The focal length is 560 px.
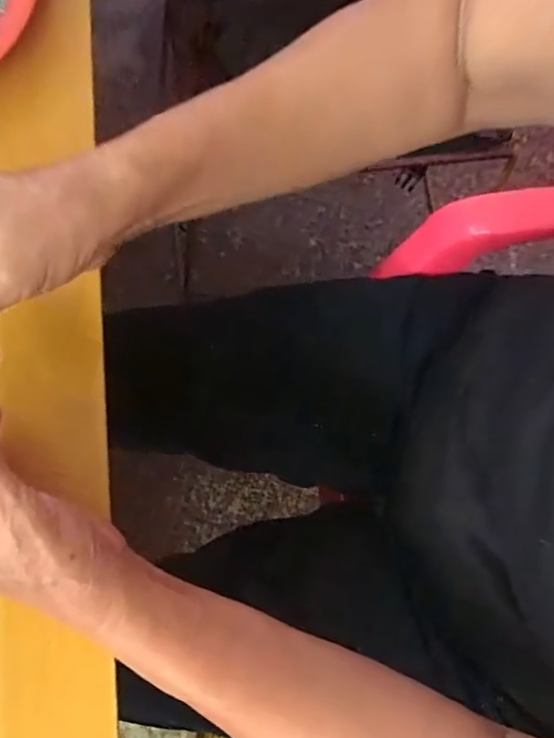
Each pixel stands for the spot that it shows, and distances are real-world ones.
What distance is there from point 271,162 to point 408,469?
257 millimetres

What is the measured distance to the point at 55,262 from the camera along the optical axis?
24.6cm

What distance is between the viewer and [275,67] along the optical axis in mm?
304

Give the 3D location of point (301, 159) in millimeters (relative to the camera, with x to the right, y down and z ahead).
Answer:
(8, -116, 337)

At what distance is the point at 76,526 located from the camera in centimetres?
25.6

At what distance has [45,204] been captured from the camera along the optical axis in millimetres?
240

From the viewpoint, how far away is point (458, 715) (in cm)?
29.4

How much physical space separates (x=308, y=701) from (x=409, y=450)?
9.12 inches

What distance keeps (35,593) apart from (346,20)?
0.328 m

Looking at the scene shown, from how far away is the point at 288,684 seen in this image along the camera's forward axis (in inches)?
10.59

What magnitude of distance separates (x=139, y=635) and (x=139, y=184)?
0.701 ft

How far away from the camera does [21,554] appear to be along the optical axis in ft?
0.762

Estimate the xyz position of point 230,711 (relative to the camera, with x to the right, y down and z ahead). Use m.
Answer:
(-0.024, 0.166, 0.253)

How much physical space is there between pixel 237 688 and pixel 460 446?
0.746ft

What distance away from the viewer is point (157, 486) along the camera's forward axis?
81.6cm

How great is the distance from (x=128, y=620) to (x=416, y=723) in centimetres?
15.1

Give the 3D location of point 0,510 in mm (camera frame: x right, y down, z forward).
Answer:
(-129, 66, 232)

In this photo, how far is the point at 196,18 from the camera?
0.677m
